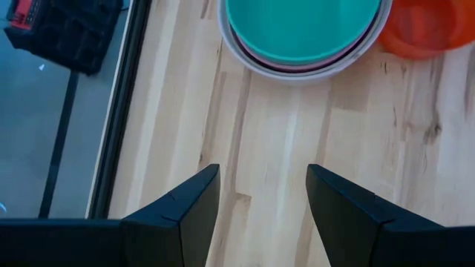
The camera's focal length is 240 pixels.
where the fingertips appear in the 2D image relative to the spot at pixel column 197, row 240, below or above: above
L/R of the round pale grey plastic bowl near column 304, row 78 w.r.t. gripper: right
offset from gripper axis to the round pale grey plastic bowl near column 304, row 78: right by 5.6cm and up by 2.7cm
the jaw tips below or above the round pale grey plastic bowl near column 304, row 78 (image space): below
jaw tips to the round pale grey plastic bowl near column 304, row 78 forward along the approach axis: 15.6cm
